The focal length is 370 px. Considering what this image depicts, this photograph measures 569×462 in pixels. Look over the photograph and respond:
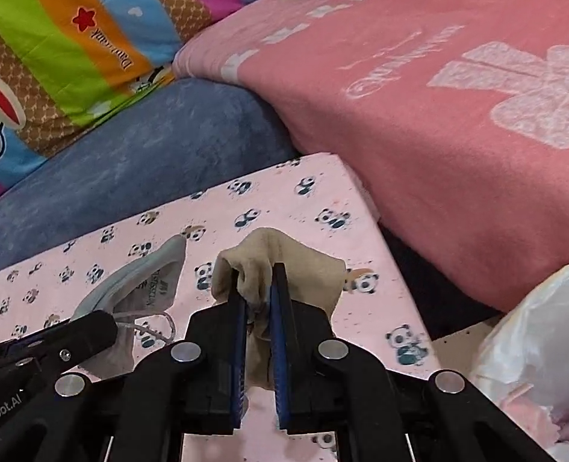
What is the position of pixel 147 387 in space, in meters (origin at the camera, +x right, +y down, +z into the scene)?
(-0.027, 0.033, 0.068)

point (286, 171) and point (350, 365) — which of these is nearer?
point (350, 365)

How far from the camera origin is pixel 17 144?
773mm

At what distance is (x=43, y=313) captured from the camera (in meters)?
0.425

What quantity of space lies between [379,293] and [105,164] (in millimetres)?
649

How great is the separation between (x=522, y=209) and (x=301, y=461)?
0.302 meters

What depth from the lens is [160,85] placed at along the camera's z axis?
0.987 metres

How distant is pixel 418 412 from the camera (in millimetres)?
69

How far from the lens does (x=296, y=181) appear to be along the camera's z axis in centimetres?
45.3

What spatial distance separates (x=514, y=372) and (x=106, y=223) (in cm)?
65.2

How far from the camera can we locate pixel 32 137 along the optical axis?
0.792m

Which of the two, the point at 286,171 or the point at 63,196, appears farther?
the point at 63,196

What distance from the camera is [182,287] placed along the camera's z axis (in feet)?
1.262

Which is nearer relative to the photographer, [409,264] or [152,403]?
[152,403]

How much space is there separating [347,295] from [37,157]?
91.2cm

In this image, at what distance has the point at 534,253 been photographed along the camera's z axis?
0.331 m

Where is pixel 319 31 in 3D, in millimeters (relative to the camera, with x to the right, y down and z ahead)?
(78, -410, 695)

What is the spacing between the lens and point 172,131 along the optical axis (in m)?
0.727

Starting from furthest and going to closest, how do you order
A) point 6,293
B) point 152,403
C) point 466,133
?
point 6,293 → point 466,133 → point 152,403

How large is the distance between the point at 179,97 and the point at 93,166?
0.902 ft

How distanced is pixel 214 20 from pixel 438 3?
645 millimetres

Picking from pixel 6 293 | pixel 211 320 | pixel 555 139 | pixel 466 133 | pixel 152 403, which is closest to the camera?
pixel 152 403

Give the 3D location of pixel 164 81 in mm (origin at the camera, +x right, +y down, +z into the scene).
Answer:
(-347, -432, 986)
